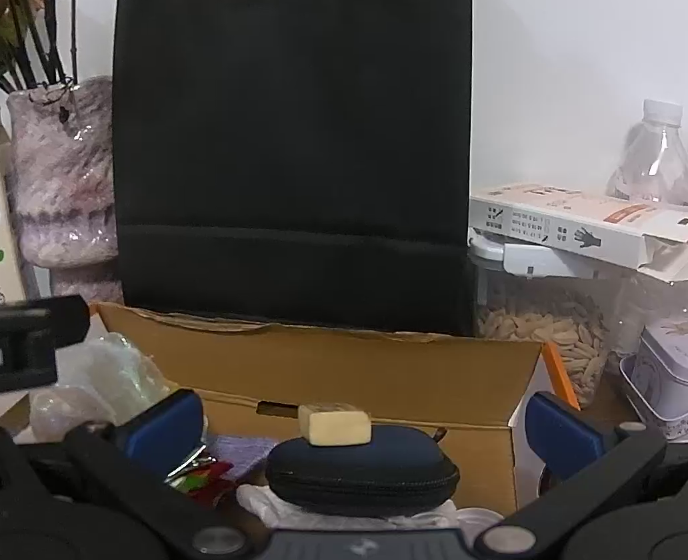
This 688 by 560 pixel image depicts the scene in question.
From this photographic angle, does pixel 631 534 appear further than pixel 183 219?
No

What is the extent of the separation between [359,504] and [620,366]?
276 mm

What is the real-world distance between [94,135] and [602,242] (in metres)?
0.356

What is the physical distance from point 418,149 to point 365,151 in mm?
32

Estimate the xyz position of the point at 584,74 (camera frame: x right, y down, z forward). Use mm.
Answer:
(189, -164, 337)

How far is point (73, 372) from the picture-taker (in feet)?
0.640

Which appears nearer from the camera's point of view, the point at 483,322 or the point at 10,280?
the point at 483,322

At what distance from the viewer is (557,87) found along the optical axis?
1.138 feet

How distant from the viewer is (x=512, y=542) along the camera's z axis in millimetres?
55

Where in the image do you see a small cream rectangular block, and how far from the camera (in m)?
[335,425], 0.167 m

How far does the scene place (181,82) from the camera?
30.0 centimetres

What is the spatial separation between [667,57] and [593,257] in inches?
8.47

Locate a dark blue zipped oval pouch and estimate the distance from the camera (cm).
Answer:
[362, 477], 16.2 cm

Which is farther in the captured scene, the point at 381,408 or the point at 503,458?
the point at 381,408

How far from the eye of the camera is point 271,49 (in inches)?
11.00

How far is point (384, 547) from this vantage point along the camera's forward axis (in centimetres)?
5.5

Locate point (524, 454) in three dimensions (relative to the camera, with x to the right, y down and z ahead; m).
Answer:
(0.107, 0.104, 0.269)

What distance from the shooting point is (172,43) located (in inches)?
11.51

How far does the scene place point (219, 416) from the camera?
33.3 centimetres
